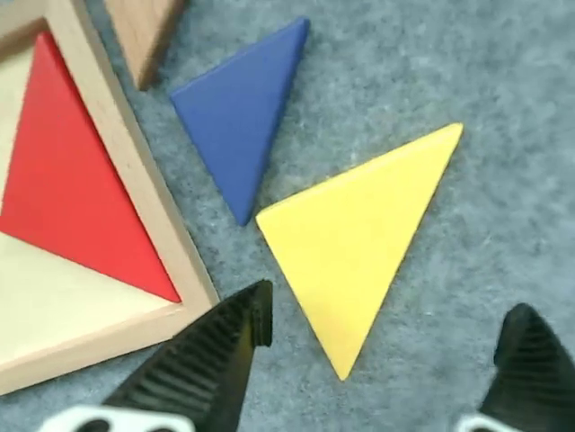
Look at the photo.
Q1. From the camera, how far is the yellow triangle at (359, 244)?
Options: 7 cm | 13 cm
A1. 13 cm

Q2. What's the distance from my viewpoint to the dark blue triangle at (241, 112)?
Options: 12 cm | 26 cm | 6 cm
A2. 12 cm

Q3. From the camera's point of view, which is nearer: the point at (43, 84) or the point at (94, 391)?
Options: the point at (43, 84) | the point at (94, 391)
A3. the point at (43, 84)

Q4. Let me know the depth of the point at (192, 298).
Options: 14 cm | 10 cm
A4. 14 cm

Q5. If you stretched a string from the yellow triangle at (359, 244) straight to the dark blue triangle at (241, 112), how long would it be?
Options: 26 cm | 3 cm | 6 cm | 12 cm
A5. 6 cm

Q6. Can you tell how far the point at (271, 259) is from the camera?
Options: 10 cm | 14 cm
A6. 14 cm

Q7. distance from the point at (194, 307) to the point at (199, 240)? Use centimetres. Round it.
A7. 2 cm

